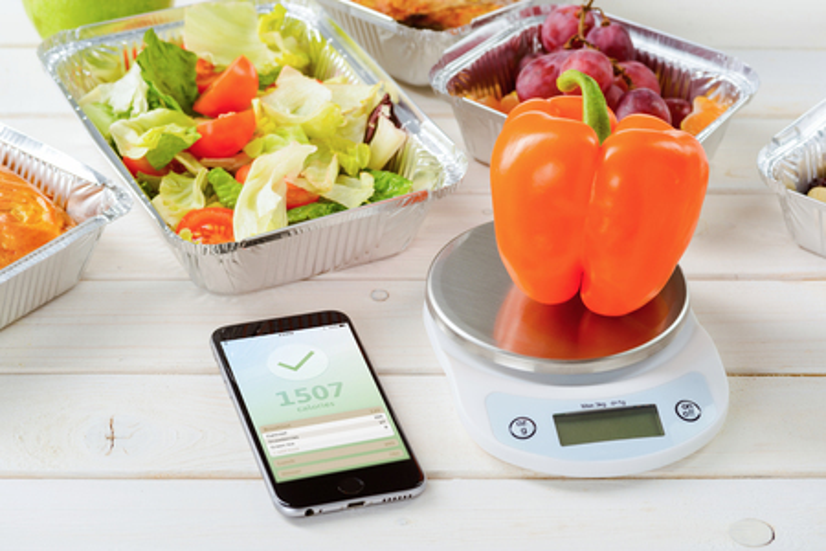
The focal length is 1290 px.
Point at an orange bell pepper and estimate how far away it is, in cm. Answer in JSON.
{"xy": [593, 199], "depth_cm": 63.4}
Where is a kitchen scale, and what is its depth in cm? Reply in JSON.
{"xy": [571, 370], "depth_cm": 64.2}
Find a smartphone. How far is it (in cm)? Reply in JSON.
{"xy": [316, 414], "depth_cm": 63.7}
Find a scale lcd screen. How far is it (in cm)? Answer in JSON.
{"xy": [608, 425], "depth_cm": 63.1}
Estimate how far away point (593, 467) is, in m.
0.616
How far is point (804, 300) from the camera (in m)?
0.752
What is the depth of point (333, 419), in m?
0.635
